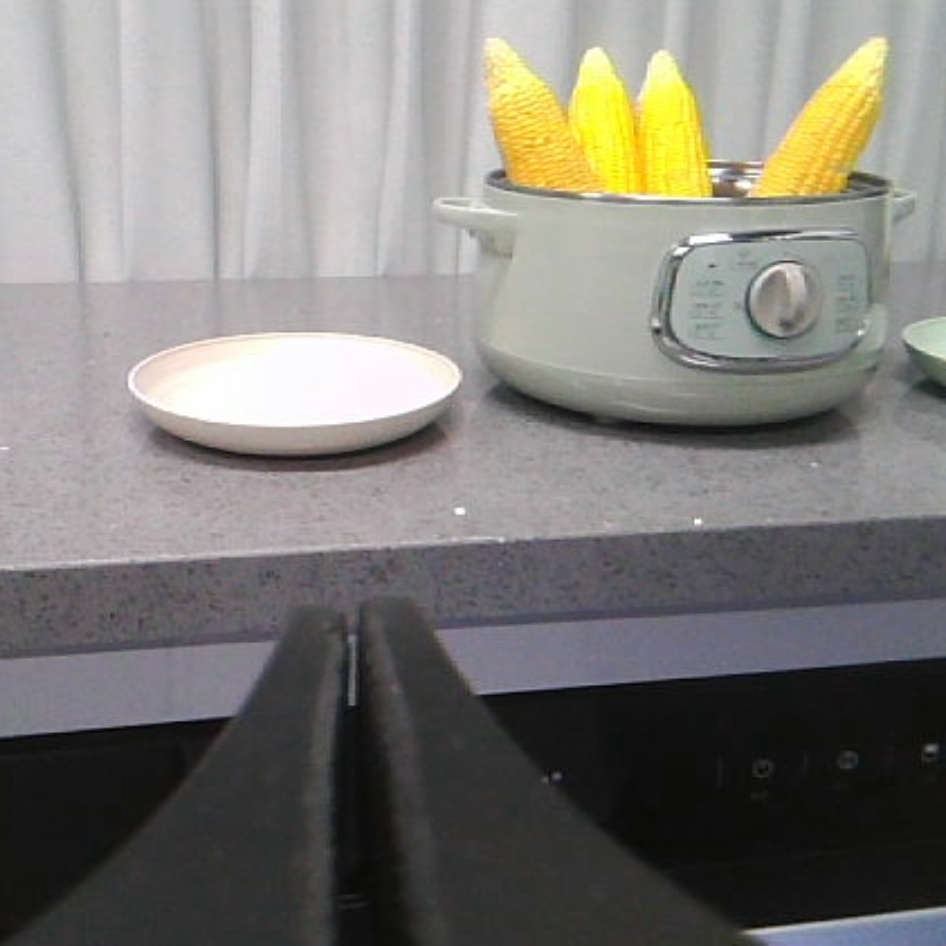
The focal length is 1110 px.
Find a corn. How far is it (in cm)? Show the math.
Position in the image: (819, 151)
Opposite edges: (805, 108), (863, 147)
Apparent span = √((863 − 805)² + (147 − 108)²) = 70 px
Actual span ≈ 4.2 cm
Distance = focal length × actual span ÷ apparent span = 1110 × 4.2 ÷ 70 = 66.6 cm
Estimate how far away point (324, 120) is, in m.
1.071
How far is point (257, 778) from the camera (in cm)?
8.2
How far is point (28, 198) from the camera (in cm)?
104.6
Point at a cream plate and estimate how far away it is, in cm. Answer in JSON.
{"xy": [266, 394], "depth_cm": 69.0}
